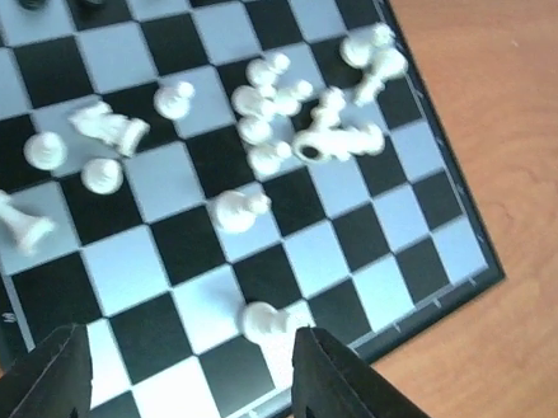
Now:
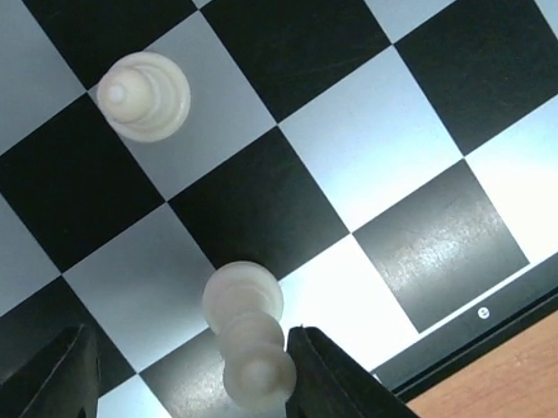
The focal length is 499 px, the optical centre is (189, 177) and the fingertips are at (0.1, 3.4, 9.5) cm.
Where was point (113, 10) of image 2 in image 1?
[224, 170]
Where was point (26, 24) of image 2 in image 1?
[186, 164]
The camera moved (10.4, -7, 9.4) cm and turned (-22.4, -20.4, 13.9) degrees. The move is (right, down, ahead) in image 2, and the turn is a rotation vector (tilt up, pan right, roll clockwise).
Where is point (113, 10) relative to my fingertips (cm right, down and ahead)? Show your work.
Match in image 1: (224, 170)
Lens distortion: small
Corrected for the turn = (224, 170) rotated by (22.4, 20.4, -13.9) degrees = (399, -84)
Shift in x = 399 - 113 = 286 px
Pixels from centre = 399 - 189 = 210 px
Depth = (focal length * move right - pixels from centre * move ahead) / shift = (499 * 10.4 - 210 * 9.4) / 286 = (5189.6 - 1974) / 286 = 3215.6 / 286 = 11.2 cm
Right of the camera = (x - centre x) * depth / focal length = (113 - 189) * 11.2 / 499 = -1.7 cm
Down from the camera = (y - centre y) * depth / focal length = (10 - 177) * 11.2 / 499 = -3.7 cm
Offset = (right, down, depth) - fingertips = (-1.7, -3.7, 11.2) - (0.1, 3.4, 9.5) = (-1.8, -7.1, 1.7) cm
Between the fingers? no
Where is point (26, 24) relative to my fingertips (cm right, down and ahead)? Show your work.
Match in image 1: (186, 164)
Lens distortion: small
Corrected for the turn = (186, 164) rotated by (22.4, 20.4, -13.9) degrees = (350, -75)
Shift in x = 350 - 26 = 324 px
Pixels from centre = 350 - 189 = 161 px
Depth = (focal length * move right - pixels from centre * move ahead) / shift = (499 * 10.4 - 161 * 9.4) / 324 = (5189.6 - 1513.4) / 324 = 3676.2 / 324 = 11.3 cm
Right of the camera = (x - centre x) * depth / focal length = (26 - 189) * 11.3 / 499 = -3.7 cm
Down from the camera = (y - centre y) * depth / focal length = (24 - 177) * 11.3 / 499 = -3.5 cm
Offset = (right, down, depth) - fingertips = (-3.7, -3.5, 11.3) - (0.1, 3.4, 9.5) = (-3.8, -6.9, 1.8) cm
Between the fingers? no
